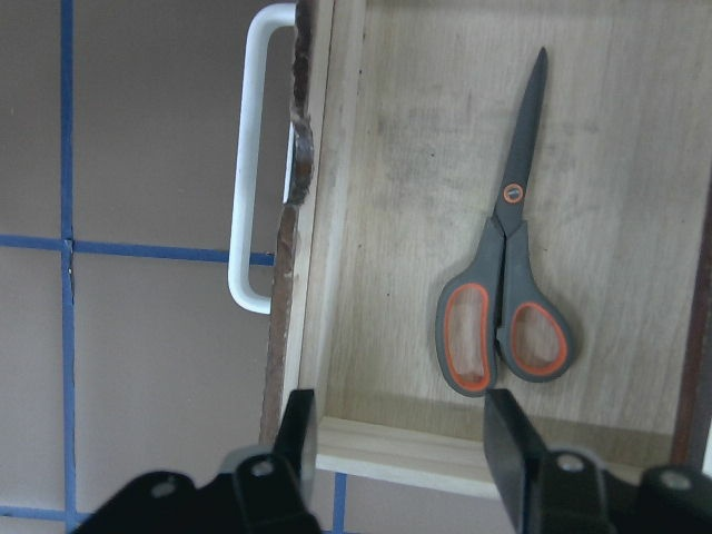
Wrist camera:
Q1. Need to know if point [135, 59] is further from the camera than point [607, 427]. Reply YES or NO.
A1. YES.

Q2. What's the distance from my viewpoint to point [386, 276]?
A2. 30.7cm.

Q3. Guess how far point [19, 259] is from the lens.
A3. 43.0cm.

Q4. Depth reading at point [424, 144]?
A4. 29.9cm.

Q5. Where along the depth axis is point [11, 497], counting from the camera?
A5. 44.7cm.

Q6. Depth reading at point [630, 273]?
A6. 29.0cm.

